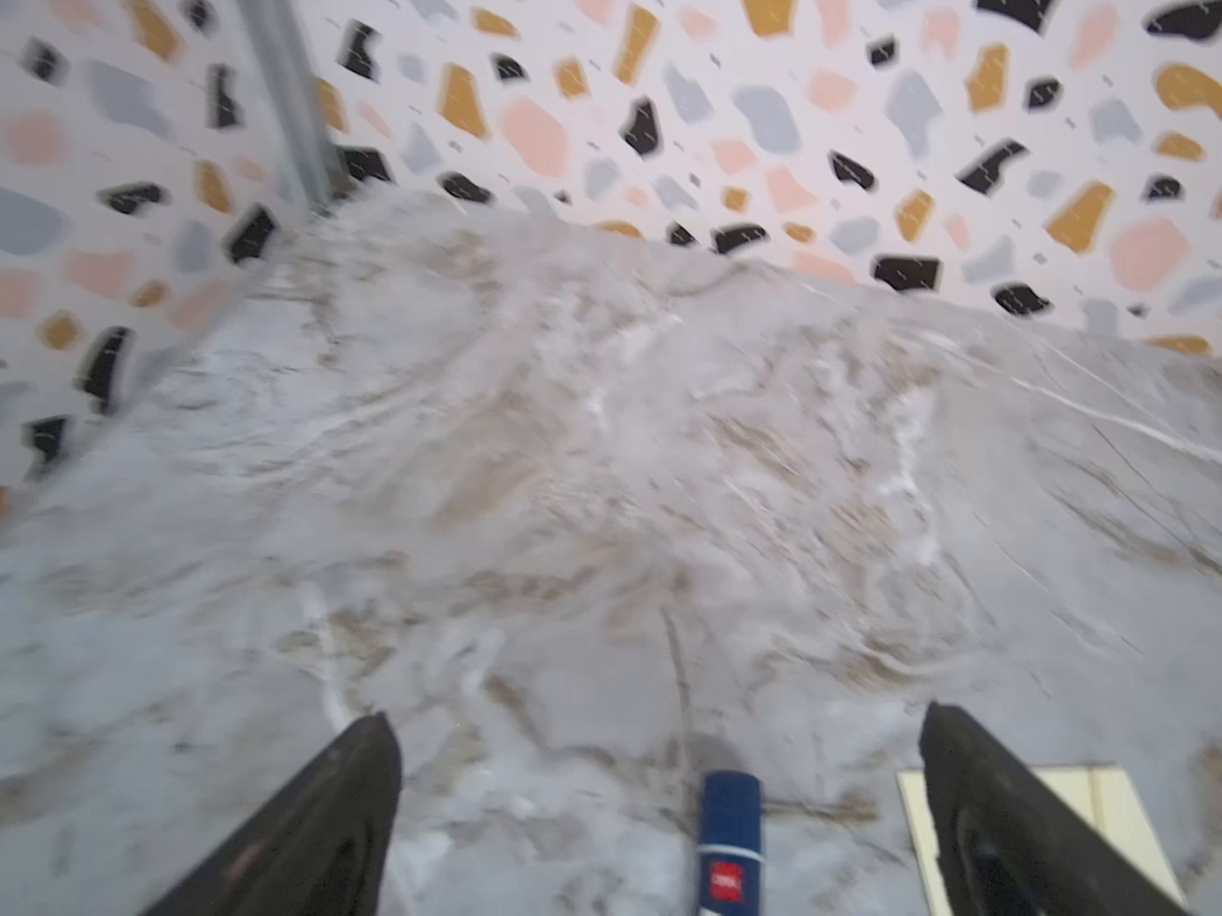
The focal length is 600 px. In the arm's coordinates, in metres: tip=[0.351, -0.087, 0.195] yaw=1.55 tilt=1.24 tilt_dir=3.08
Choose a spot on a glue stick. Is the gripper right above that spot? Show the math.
Glue stick: at (731, 841)
Spot straight below the gripper: below the picture
Gap right in the picture ≈ 0.048 m
Gap up in the picture ≈ 0.021 m
Picture right, in the arm's axes = (cos(yaw), sin(yaw)) = (cos(1.55), sin(1.55)) = (0.021, 1.000)
Picture up, in the arm's axes = (-sin(yaw), cos(yaw)) = (-1.000, 0.021)
Move = gap right * picture right + gap up * picture up = 0.048 * (0.021, 1.000) + 0.021 * (-1.000, 0.021) = (-0.020, 0.048) m
Goal = tip + move = (0.351, -0.087) + (-0.020, 0.048) = (0.331, -0.039) m
Distance to move = sqrt((-0.020)^2 + 0.048^2) = 0.052 m
Lined up (within 0.02 m)? 0.052 >= 0.02, so no
